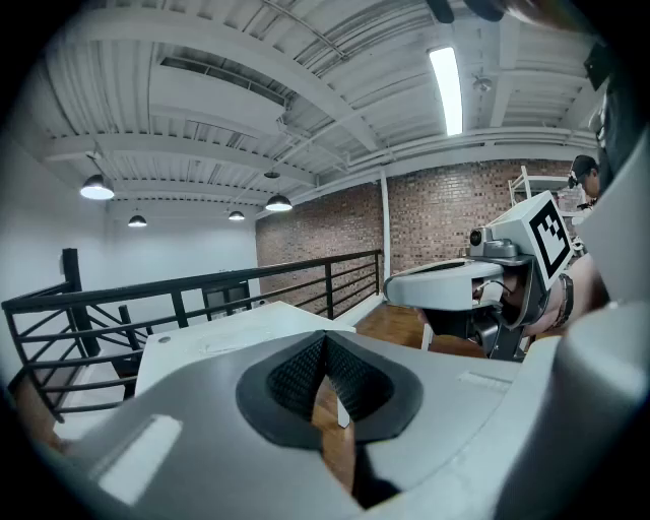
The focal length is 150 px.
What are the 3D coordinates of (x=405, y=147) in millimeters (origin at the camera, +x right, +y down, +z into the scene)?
(1342, -1815, 2069)

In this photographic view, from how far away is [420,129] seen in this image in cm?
196.8

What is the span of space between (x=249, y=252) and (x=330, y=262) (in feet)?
18.638

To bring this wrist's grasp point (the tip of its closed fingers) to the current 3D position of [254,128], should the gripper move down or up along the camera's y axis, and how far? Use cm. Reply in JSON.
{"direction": "up", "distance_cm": 171.0}

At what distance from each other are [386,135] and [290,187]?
325.9cm

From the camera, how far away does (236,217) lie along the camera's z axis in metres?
4.711

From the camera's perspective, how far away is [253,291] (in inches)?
261.28

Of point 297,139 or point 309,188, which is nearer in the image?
point 297,139

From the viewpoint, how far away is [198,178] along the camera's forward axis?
3.098m

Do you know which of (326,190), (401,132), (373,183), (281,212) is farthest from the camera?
(281,212)

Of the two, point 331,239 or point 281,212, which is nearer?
point 331,239

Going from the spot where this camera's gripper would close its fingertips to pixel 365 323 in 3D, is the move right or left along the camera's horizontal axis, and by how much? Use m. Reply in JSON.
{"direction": "right", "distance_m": 0.598}

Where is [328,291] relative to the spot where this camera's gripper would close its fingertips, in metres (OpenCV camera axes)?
(0.035, 0.374, 1.715)

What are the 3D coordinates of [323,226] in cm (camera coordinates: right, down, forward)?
(-4.0, -79.0, 403.2)

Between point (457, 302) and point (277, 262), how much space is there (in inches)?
230.59

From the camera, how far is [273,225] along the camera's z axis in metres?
5.655

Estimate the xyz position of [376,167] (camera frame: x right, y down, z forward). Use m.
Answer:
(1.042, -1.826, 2.786)

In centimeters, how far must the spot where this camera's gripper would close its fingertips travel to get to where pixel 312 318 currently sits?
71.4

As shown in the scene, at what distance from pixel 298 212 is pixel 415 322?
418.8 cm

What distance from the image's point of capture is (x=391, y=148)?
2.161 m

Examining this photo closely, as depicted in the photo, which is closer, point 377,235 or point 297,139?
point 297,139

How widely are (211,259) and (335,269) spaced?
15.740 ft

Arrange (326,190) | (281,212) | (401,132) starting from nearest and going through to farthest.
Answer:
1. (401,132)
2. (326,190)
3. (281,212)

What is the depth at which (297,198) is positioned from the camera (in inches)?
178.33

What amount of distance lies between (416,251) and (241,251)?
6314 millimetres

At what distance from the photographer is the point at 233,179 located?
3.610m

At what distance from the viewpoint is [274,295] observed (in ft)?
4.173
